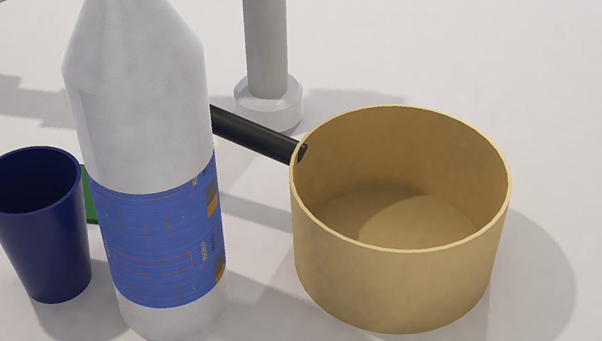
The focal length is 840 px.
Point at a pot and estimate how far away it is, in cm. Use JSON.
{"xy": [389, 204], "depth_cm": 74.4}
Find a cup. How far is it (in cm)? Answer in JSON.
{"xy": [47, 231], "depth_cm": 60.7}
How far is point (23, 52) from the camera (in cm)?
93.9
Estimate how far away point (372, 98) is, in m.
0.868
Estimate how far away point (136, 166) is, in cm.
52.1
